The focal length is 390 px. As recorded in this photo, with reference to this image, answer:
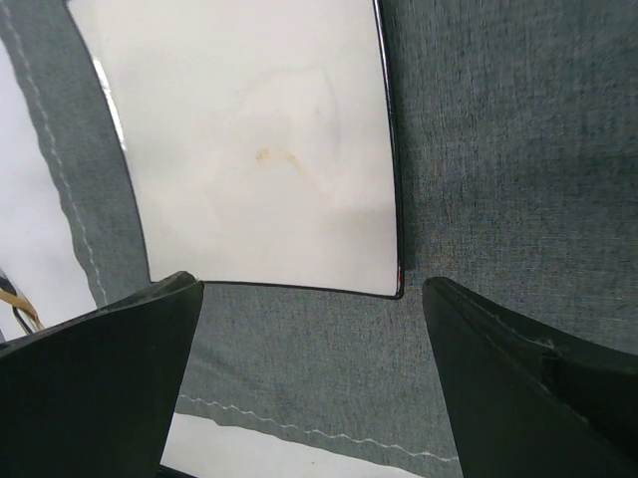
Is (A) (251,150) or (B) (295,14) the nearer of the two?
(B) (295,14)

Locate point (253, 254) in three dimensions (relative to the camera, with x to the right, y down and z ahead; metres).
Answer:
(-0.044, 0.013, 0.279)

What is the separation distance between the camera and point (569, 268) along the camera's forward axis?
20.1cm

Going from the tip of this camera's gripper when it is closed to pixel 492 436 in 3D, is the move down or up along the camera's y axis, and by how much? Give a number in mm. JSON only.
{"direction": "down", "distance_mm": 29}

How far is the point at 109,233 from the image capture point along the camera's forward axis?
365mm

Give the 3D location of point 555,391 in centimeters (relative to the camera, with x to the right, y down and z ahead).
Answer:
(4.3, 2.8, 6.9)

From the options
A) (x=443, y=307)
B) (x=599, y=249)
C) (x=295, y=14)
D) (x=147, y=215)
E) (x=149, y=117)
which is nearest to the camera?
(x=443, y=307)

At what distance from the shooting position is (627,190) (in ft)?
0.590

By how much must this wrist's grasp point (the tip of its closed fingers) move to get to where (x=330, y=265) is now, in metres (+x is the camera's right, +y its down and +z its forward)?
(0.011, 0.000, 0.097)

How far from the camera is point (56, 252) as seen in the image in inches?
16.45

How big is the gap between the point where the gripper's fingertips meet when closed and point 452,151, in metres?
0.116

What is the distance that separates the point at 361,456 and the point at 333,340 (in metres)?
0.105

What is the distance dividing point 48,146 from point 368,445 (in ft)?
1.276

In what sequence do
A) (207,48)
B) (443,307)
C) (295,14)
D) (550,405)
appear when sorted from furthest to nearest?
1. (207,48)
2. (295,14)
3. (443,307)
4. (550,405)

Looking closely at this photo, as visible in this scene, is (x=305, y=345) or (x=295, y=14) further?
(x=305, y=345)

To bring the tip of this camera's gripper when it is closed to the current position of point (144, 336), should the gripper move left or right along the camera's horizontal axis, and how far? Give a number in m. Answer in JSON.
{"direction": "left", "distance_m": 0.043}

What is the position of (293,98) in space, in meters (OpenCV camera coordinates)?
(-0.014, -0.082, 0.233)

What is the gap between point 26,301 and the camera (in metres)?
0.485

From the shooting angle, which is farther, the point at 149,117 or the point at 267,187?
the point at 149,117

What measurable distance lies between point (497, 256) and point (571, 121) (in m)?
0.075

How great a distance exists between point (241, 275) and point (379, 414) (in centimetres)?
14.5

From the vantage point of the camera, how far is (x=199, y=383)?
1.232 feet

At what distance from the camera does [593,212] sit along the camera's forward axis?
18.9 centimetres

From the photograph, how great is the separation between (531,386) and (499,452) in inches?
0.93

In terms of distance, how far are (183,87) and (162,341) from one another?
0.207 m

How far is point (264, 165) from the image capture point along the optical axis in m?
0.257

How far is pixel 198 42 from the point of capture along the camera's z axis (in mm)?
251
